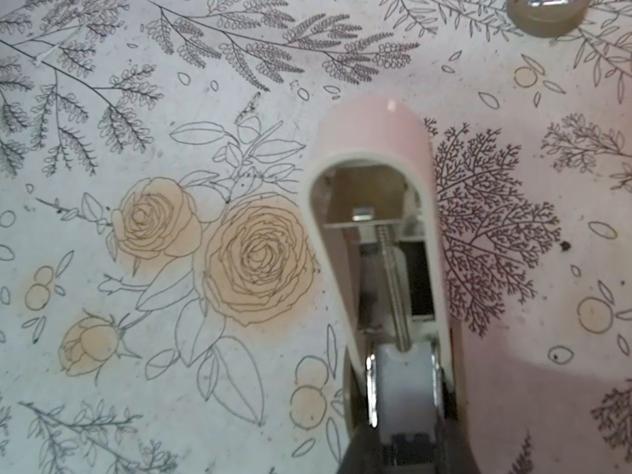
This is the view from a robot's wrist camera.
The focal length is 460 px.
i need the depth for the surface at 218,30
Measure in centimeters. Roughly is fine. About 18cm from the camera.
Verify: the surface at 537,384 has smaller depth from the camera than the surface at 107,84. Yes.
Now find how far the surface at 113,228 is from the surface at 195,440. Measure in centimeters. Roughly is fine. About 7cm apart.
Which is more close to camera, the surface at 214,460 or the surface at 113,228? The surface at 214,460 is closest.
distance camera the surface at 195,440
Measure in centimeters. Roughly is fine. Depth: 14cm.
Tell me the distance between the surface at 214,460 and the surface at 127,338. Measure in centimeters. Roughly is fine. The distance is about 4cm.
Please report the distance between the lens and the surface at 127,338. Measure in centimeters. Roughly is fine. That's 16cm.
